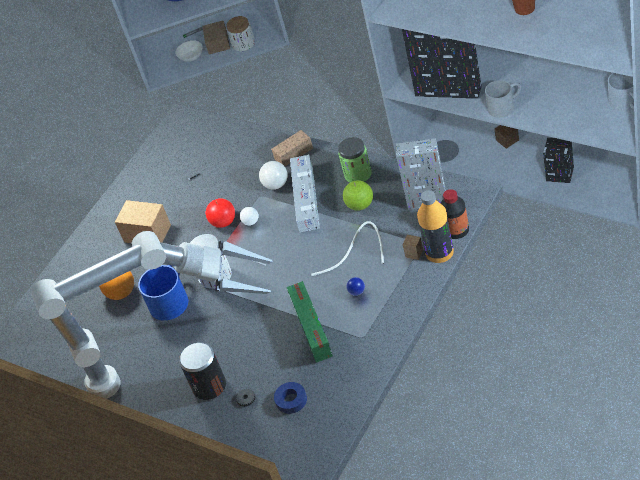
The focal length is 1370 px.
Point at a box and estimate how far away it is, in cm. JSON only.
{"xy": [309, 322], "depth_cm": 286.9}
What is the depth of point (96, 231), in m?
3.248
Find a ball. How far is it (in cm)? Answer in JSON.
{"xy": [355, 286], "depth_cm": 293.0}
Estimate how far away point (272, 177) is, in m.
3.173
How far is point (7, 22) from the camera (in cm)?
536.1
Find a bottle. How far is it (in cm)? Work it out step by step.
Position in the image: (434, 229)
Edge pixels: (420, 229), (448, 223)
Span in pixels = √((448 - 420)² + (229 - 223)²) = 29 px
Actual span ≈ 6.1 cm
Depth = focal length · actual span / span in pixels = 1370 · 6.1 / 29 = 288.2 cm
